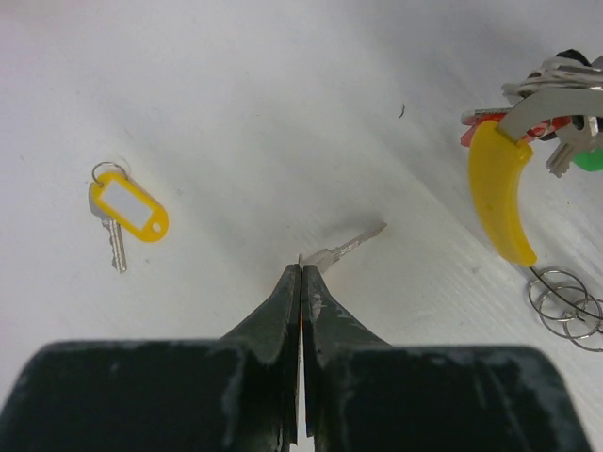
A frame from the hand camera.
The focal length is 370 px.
[request] How far back is the point at (40, 178) relative to the point at (505, 197), as seen by the camera? A rough figure will do.
[reply] 9cm.
[request] How far back is the point at (140, 131) relative to the point at (421, 149), as seen by the camera? A rough figure will do.
[reply] 3cm.
[request] Is it the case that the point at (516, 30) lies farther from the camera than the point at (94, 164)? Return a boolean.
[reply] False
[request] How far back from the lens is the point at (330, 179)? A rough figure will do.
[reply] 18cm.
[request] Estimate, in the real 3D scene, the distance from the point at (421, 149) to the point at (516, 30). A rough figure will do.
[reply] 6cm.
[request] Measure how far the point at (94, 164) and the point at (140, 131) are from each other. A rough figure will do.
[reply] 3cm.
